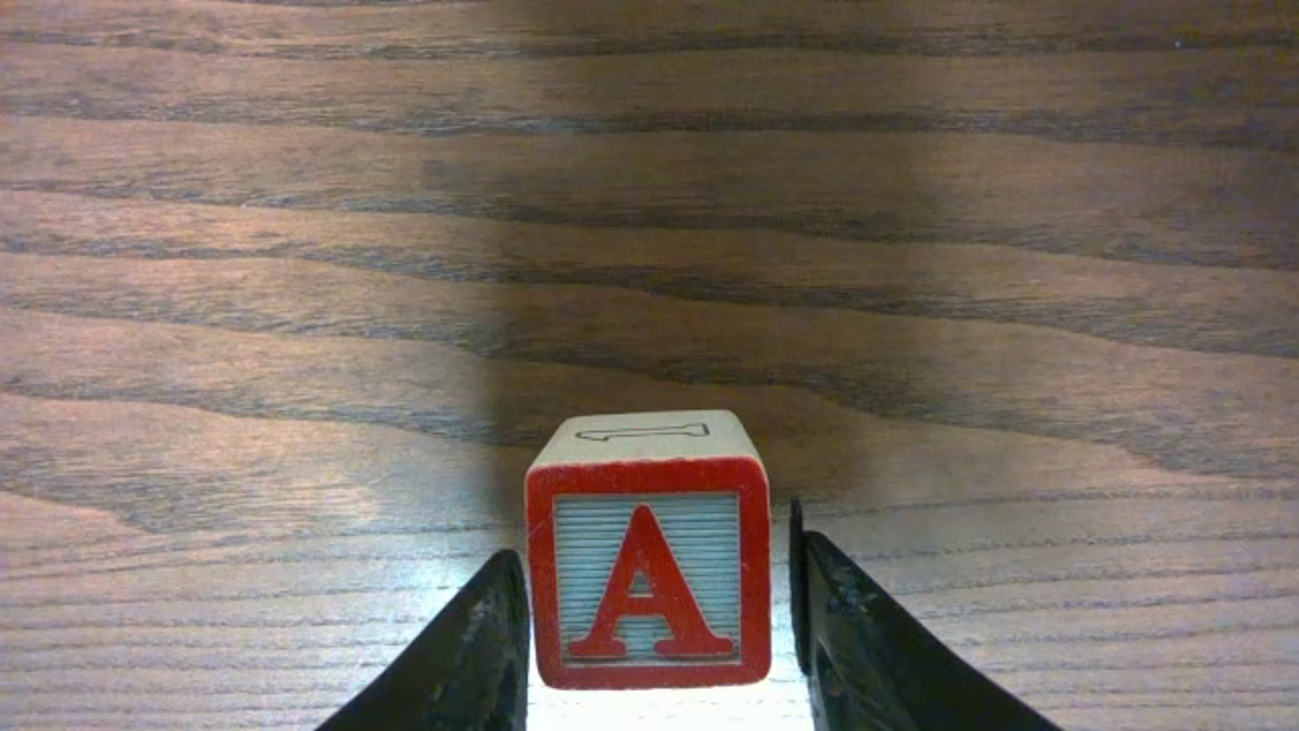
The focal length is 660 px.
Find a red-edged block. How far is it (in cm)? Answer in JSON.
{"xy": [646, 480], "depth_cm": 7.9}
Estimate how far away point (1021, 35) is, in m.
0.101
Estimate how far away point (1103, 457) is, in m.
0.108
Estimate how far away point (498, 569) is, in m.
0.085
